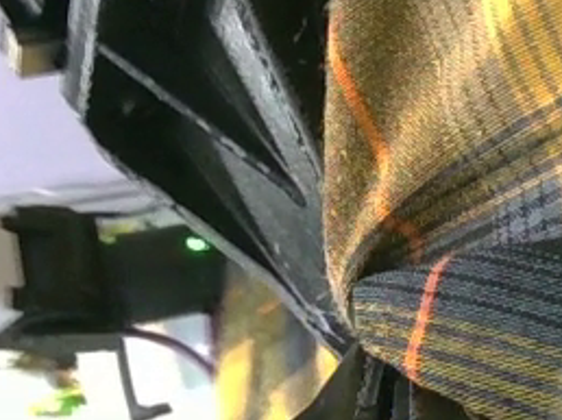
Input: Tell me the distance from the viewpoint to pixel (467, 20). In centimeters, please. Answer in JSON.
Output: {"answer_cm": 11.9}
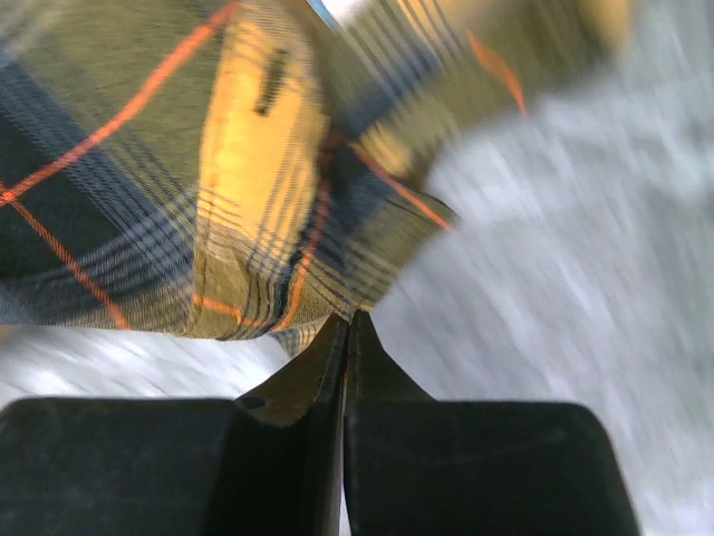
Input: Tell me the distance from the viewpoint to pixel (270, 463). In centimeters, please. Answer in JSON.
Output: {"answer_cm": 4.6}
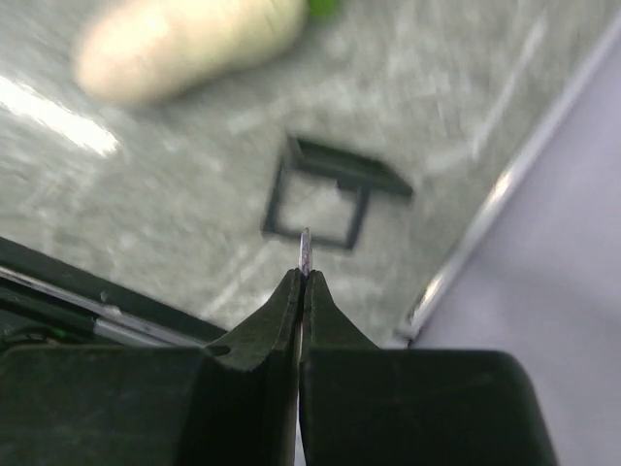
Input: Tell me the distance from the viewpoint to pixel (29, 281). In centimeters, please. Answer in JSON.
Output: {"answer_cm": 27.0}
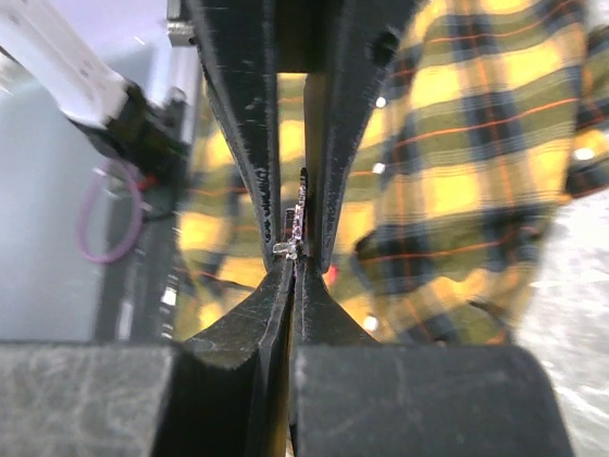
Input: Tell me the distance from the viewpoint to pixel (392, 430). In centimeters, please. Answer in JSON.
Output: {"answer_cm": 3.0}
